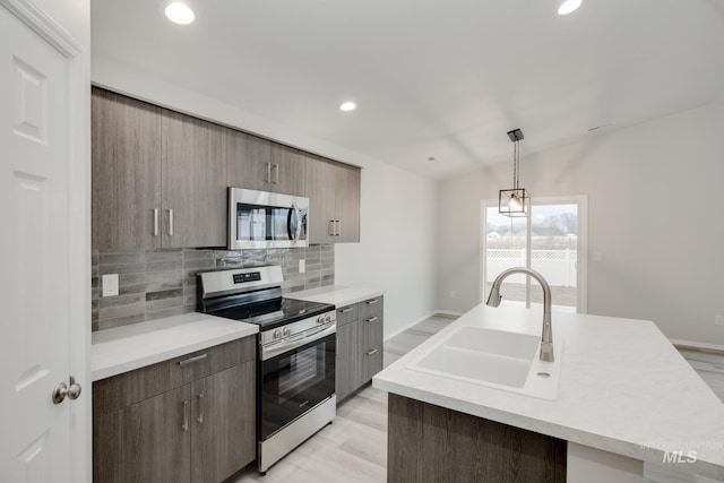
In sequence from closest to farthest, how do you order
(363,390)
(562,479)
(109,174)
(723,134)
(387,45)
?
(562,479), (109,174), (387,45), (363,390), (723,134)

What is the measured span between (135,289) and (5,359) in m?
1.20

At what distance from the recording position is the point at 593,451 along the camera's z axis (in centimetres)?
99

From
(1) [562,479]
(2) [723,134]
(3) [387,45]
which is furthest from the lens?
(2) [723,134]

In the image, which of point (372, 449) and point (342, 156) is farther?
point (342, 156)

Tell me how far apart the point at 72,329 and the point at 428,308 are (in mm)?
5410

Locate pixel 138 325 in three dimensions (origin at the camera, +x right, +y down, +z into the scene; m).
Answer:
(-1.29, 0.48, 2.01)

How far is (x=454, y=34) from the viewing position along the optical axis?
6.83 feet

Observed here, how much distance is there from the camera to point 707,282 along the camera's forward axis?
4.53m

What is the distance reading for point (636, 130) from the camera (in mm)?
4871

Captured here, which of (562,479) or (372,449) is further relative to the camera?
(372,449)

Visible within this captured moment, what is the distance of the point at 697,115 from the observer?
4.54 meters

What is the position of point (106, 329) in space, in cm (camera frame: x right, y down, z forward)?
(-140, 48, 191)

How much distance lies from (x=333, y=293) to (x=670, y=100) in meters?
4.53

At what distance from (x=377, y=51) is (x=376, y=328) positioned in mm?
2321

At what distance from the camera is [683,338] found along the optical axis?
4648 mm

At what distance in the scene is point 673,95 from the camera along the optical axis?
3953 millimetres

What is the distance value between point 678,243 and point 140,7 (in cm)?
618

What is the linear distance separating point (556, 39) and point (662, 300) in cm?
430

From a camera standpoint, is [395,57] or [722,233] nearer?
[395,57]

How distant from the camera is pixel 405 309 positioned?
529cm

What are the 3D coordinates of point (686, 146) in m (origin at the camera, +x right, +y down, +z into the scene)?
(4.29, -1.26, 4.61)

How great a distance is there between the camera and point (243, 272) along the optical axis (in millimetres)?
2576
